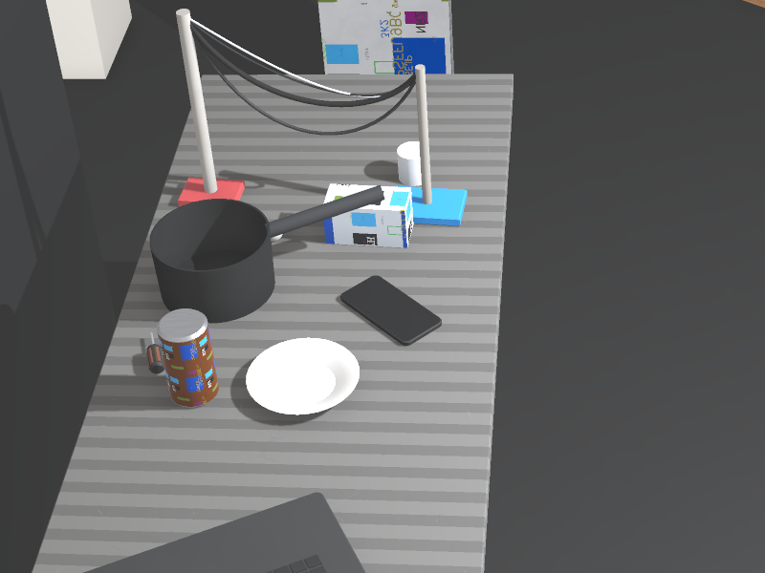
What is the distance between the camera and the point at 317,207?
2269mm

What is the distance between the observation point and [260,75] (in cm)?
276.2

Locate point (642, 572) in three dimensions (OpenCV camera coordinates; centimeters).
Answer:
(46.8, 51.6, 289.8)

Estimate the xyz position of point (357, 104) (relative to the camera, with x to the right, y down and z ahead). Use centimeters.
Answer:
(-3.7, -26.4, 232.8)

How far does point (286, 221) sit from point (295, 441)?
0.358m

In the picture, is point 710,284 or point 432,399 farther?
point 710,284

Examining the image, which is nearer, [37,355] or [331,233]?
[331,233]

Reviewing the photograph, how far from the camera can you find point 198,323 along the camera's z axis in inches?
81.33

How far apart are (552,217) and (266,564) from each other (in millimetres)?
1990

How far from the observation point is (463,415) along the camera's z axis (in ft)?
6.817

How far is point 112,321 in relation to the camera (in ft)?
10.333

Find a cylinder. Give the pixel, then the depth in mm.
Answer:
(409, 163), 2455 mm

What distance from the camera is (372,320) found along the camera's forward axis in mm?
2227

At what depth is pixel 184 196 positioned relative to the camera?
2473mm

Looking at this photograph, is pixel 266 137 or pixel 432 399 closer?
pixel 432 399

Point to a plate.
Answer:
(302, 375)

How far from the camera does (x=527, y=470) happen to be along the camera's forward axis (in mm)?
3114

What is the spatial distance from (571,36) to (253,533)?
271.2 centimetres

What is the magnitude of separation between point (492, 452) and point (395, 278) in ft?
3.072
